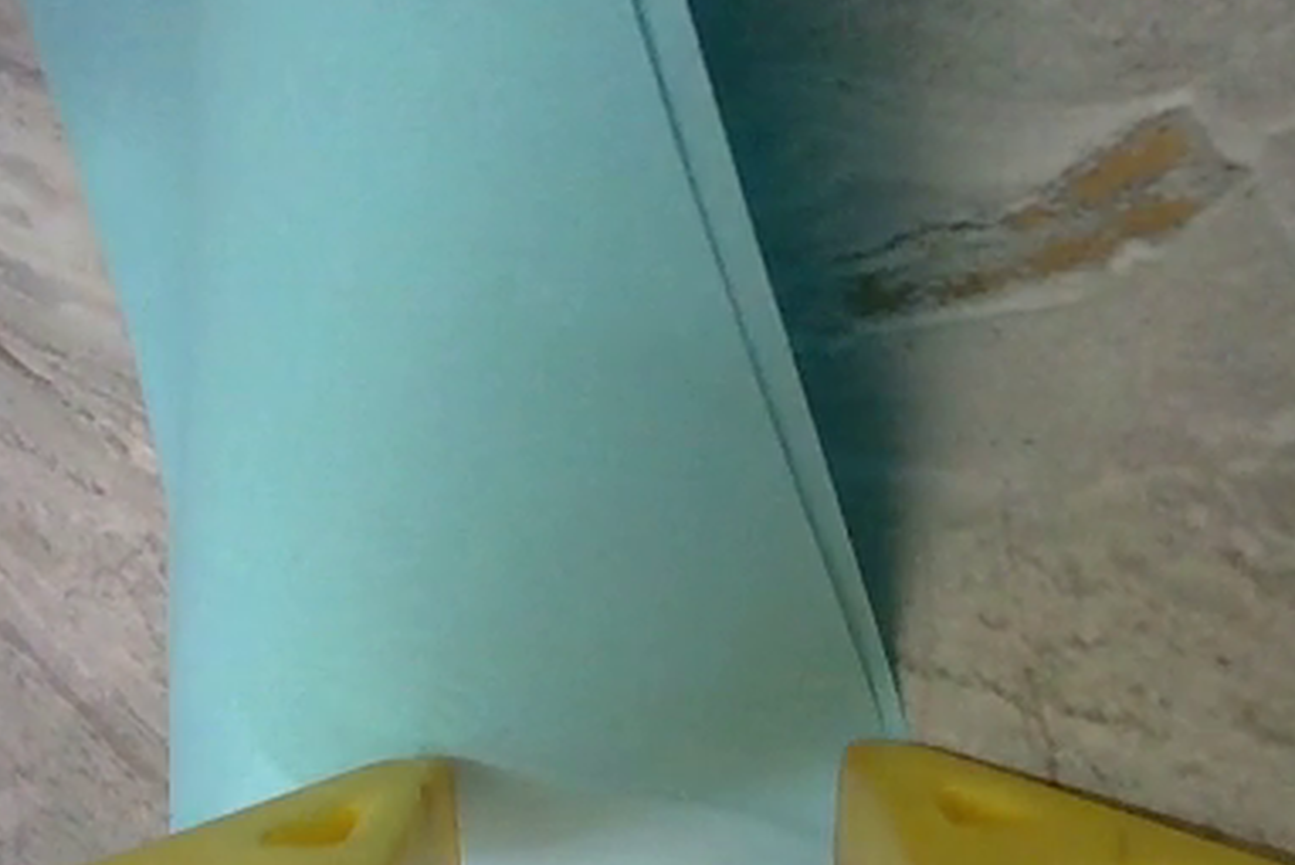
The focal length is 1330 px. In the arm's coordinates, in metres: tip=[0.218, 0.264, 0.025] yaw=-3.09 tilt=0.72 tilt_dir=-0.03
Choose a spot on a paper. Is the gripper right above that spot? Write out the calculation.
Paper: at (394, 178)
Spot straight below the gripper: (709, 764)
Gap right in the picture ≈ -0.027 m
Gap up in the picture ≈ 0.040 m
Picture right, in the arm's axes = (cos(yaw), sin(yaw)) = (cos(-3.09), sin(-3.09)) = (-0.999, -0.052)
Picture up, in the arm's axes = (-sin(yaw), cos(yaw)) = (0.052, -0.999)
Move = gap right × picture right + gap up × picture up = -0.027 × (-0.999, -0.052) + 0.040 × (0.052, -0.999) = (0.029, -0.039) m
Target = tip + move = (0.218, 0.264) + (0.029, -0.039) = (0.247, 0.225) m
Length of the move = √(0.029² + (-0.039)²) = 0.049 m
Lined up (within 0.02 m)? 0.049 ≥ 0.02, so no
